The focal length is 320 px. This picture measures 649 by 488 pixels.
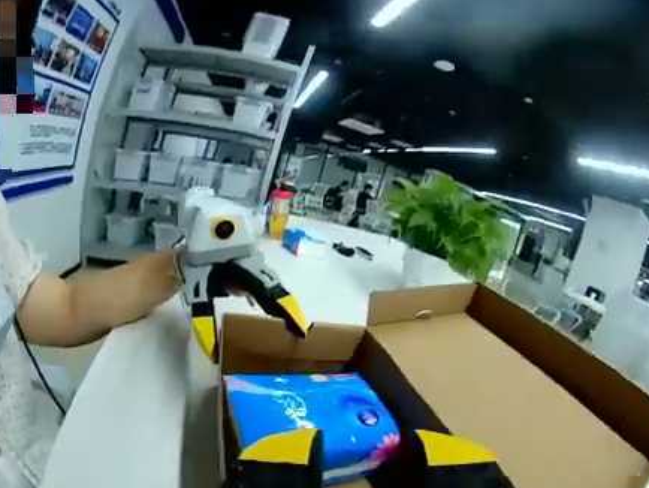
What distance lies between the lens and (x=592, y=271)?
3.546m

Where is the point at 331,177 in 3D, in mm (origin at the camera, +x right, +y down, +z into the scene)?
(111, -1220, 5674)

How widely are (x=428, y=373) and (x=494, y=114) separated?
419.3 centimetres

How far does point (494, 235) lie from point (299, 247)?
1.825 feet

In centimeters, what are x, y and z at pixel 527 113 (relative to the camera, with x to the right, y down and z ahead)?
(230.5, -165.8, 293.1)

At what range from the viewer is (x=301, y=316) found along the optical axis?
1.016 feet

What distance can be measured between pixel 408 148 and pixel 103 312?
5.678m

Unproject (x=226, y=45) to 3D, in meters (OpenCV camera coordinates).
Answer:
(-1.340, -2.670, 3.438)

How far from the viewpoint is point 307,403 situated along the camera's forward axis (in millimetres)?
223

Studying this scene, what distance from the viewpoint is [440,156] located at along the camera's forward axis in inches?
212.22

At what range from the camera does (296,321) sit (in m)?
0.303

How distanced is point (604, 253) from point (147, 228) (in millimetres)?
6022

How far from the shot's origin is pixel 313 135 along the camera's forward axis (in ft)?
18.169

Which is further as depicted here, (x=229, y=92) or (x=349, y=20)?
(x=229, y=92)

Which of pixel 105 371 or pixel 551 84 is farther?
pixel 551 84

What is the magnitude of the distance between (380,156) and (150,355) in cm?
583.2

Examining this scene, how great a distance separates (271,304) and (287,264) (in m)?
0.522

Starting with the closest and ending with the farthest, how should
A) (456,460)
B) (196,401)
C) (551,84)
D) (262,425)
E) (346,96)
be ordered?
(456,460) → (262,425) → (196,401) → (551,84) → (346,96)

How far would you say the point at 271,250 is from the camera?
93.8 cm

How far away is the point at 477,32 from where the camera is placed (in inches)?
80.71

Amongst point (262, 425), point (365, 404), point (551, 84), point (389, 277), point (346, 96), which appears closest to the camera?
point (262, 425)

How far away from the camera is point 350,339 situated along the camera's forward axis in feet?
1.050

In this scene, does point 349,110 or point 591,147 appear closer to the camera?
point 591,147
